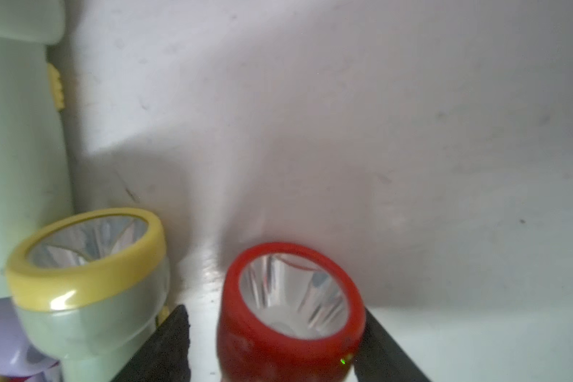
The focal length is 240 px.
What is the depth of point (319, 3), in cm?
7.7
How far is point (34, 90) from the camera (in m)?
0.080
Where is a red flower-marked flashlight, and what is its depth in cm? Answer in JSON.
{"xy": [295, 347], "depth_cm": 6.1}
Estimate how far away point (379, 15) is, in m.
0.076
